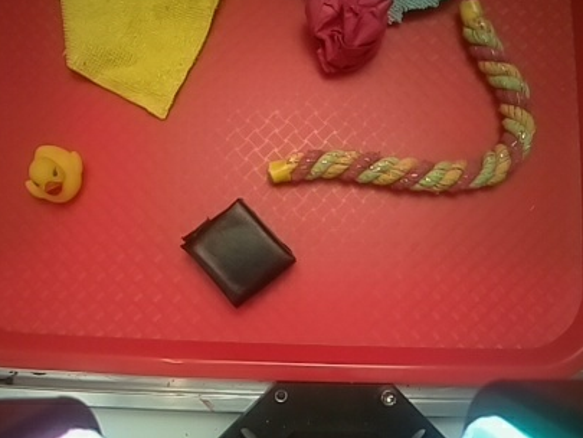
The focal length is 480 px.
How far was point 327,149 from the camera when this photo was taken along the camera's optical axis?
291 mm

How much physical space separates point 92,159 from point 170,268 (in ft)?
0.273

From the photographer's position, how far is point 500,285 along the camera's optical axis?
0.925 feet

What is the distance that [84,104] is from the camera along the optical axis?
0.957 feet

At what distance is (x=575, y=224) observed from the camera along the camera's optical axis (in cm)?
28.8

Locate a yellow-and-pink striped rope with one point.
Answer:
[438,166]

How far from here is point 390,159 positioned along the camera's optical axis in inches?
10.95

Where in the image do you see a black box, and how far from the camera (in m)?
(239, 251), 0.260 m

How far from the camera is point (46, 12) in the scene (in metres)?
0.299

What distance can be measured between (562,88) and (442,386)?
0.199m

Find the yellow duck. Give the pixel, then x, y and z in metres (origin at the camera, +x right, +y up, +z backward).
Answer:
(55, 175), at (-0.133, 0.025, -0.263)

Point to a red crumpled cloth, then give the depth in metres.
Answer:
(344, 25), 0.268 metres

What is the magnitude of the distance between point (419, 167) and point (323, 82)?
7.9 cm

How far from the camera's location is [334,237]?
284 mm

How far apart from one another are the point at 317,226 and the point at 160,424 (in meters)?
0.150

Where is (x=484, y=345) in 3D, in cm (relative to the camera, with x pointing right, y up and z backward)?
(11.4, -7.4, -27.8)

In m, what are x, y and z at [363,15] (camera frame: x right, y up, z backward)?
(0.039, 0.111, -0.263)

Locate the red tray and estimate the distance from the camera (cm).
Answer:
(412,314), 27.9 cm

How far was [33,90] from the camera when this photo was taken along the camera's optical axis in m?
0.293
